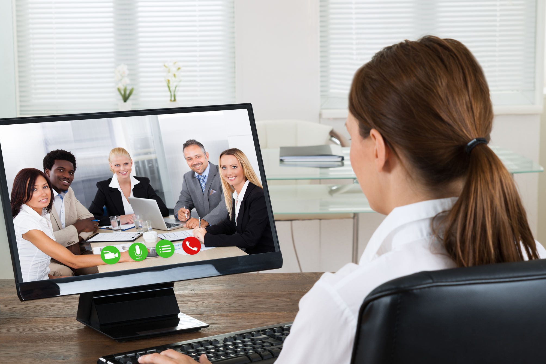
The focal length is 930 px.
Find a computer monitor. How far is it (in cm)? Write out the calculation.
Position in the image: (96, 183)
Endpoints: (1, 202), (272, 216)
Apparent size = √((272 − 1)² + (216 − 202)²) = 271 px
Actual size ≈ 54.5 cm
Depth = focal length × actual size ÷ apparent size = 930 × 54.5 ÷ 271 = 187.0 cm
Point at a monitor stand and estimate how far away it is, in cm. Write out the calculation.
Position in the image: (135, 312)
Endpoints: (77, 309), (207, 324)
Apparent size = √((207 − 77)² + (324 − 309)²) = 131 px
Actual size ≈ 26.4 cm
Depth = focal length × actual size ÷ apparent size = 930 × 26.4 ÷ 131 = 187.4 cm
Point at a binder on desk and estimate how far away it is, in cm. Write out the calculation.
Position in the image: (308, 155)
Endpoints: (279, 154), (342, 156)
Apparent size = √((342 − 279)² + (156 − 154)²) = 63 px
Actual size ≈ 22.9 cm
Depth = focal length × actual size ÷ apparent size = 930 × 22.9 ÷ 63 = 338.0 cm
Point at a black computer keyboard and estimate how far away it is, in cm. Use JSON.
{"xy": [217, 351], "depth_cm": 167.3}
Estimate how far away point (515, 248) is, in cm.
137.4
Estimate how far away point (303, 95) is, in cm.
460.3
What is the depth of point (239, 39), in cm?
457.1
